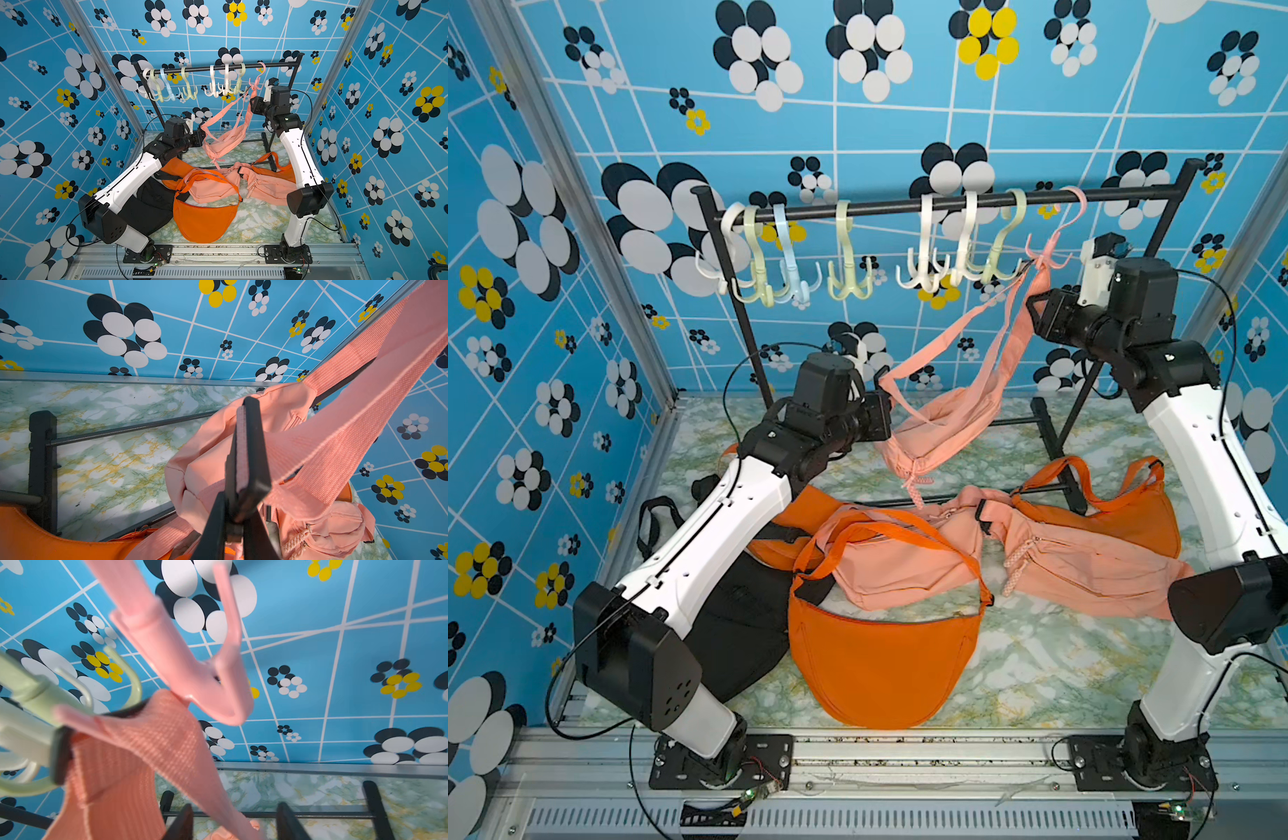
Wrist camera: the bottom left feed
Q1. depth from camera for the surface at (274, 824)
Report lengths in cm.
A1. 43.9 cm.

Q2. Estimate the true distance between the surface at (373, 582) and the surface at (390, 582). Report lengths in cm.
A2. 1.8 cm.

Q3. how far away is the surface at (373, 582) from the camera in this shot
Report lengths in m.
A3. 0.229 m.

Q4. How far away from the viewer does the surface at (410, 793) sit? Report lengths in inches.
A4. 14.7 in.

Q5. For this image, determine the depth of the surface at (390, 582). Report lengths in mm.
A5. 224 mm.

